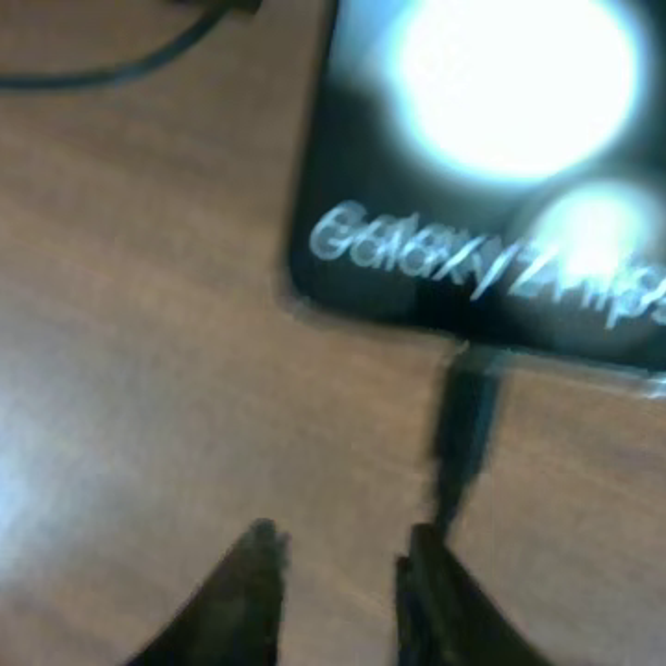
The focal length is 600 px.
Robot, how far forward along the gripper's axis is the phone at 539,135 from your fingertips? 24mm
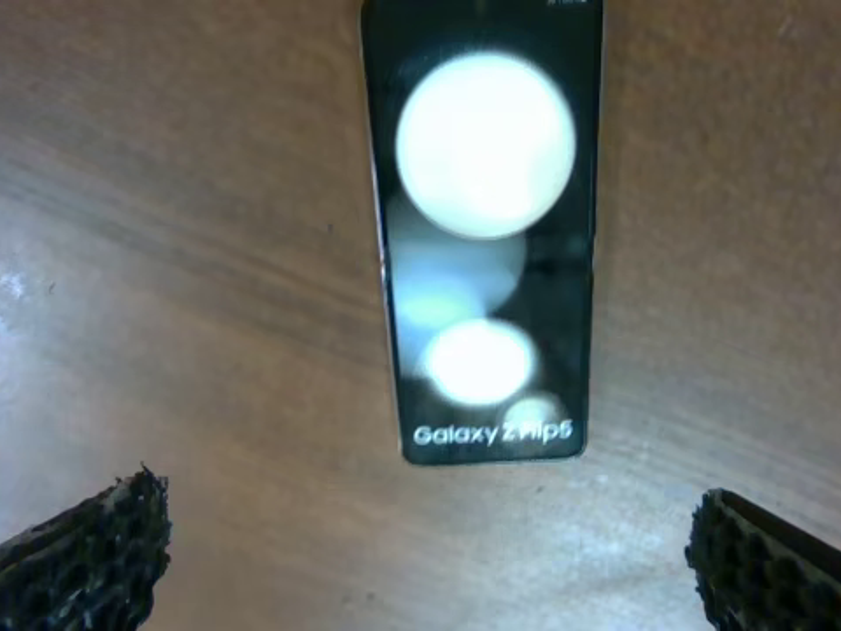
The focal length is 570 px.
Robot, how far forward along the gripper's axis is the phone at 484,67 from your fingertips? 116mm
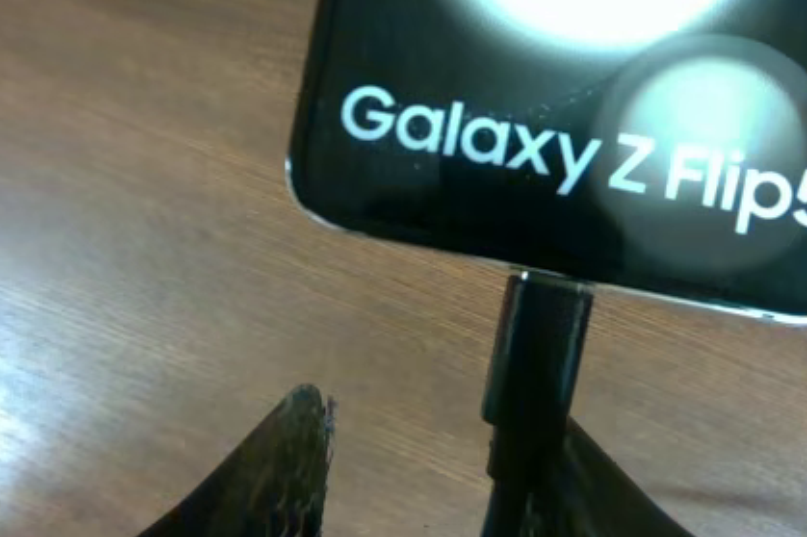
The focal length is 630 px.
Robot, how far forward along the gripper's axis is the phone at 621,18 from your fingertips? 7mm
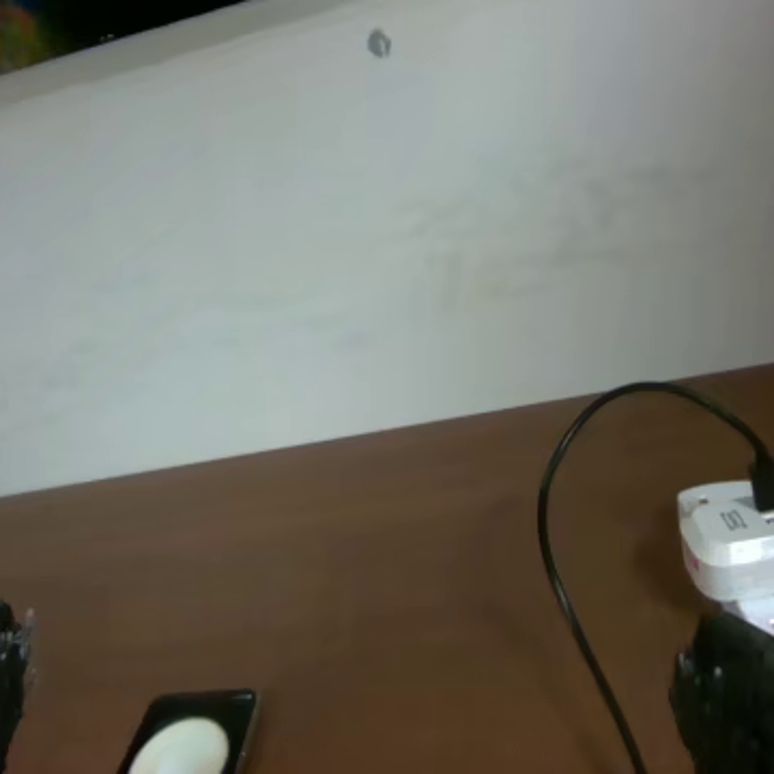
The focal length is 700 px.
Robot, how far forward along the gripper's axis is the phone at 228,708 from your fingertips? 219mm
